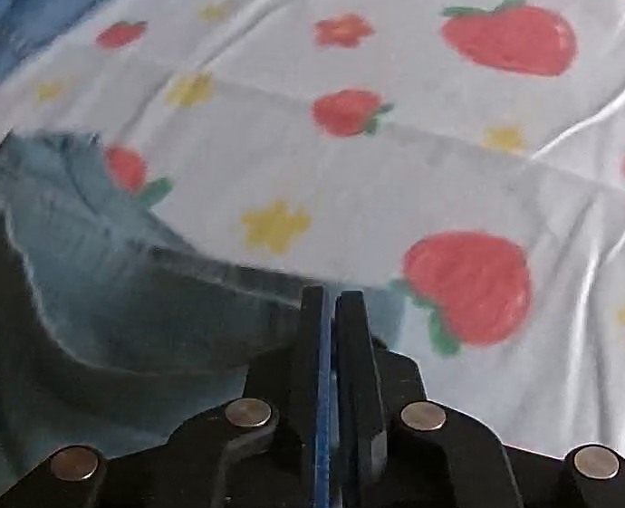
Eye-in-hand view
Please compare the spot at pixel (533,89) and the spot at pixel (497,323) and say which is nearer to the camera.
The spot at pixel (497,323)

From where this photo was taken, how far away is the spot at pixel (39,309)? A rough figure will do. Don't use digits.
One hundred seventy-eight millimetres

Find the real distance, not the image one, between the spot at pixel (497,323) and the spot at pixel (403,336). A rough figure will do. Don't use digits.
Thirty-three millimetres

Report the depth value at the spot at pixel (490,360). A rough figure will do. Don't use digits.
One hundred seventy-six millimetres

